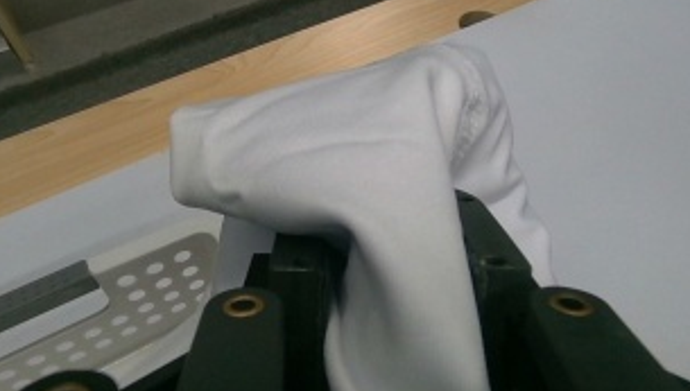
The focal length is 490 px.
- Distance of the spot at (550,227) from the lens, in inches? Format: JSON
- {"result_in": 14.0}
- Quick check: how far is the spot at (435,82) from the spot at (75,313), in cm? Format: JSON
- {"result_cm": 28.1}
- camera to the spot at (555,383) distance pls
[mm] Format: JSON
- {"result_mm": 61}
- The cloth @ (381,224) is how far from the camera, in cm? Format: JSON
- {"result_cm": 7.8}
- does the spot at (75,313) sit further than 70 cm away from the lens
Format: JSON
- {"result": false}
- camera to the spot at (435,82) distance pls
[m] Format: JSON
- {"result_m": 0.091}
